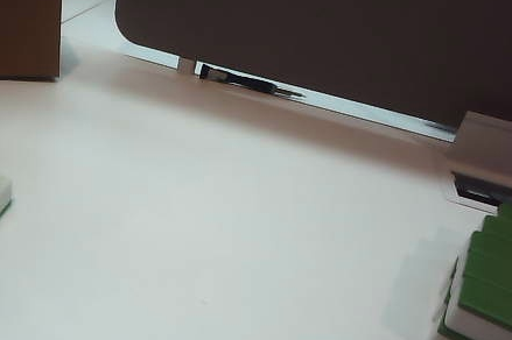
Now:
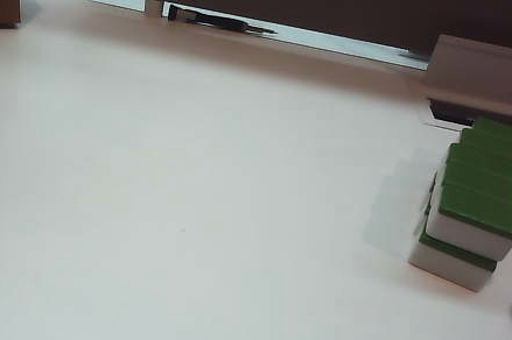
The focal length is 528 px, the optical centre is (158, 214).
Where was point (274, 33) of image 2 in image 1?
[302, 96]
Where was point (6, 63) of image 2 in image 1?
[43, 117]
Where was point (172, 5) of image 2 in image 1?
[204, 64]
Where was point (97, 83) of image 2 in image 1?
[128, 142]
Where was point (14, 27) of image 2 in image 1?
[53, 80]
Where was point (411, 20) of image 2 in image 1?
[438, 94]
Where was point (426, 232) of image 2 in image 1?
[445, 323]
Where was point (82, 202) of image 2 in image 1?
[107, 267]
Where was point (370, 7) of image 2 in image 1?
[398, 80]
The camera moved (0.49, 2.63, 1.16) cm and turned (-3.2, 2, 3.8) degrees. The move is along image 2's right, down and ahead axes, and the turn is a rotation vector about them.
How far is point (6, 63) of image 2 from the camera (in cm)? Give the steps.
In image 1: (43, 117)
Lens distortion: small
Corrected for the turn = (43, 117) rotated by (3.2, -2, -3.8) degrees = (15, 94)
Shift in y = 94 - 63 = 31 px
Pixels from centre = 94 - 214 = -120 px
Depth = (focal length * move down - pixels from centre * move ahead) / shift = (528 * 2.63 - (-120) * 1.16) / 31 = (1388.64 - (-139.2)) / 31 = 1527.84 / 31 = 49.3 cm
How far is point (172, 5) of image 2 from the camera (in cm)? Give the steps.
In image 1: (204, 64)
Lens distortion: small
Corrected for the turn = (204, 64) rotated by (3.2, -2, -3.8) degrees = (175, 30)
Shift in y = 30 - 5 = 25 px
Pixels from centre = 30 - 214 = -184 px
Depth = (focal length * move down - pixels from centre * move ahead) / shift = (528 * 2.63 - (-184) * 1.16) / 25 = (1388.64 - (-213.44)) / 25 = 1602.08 / 25 = 64.1 cm
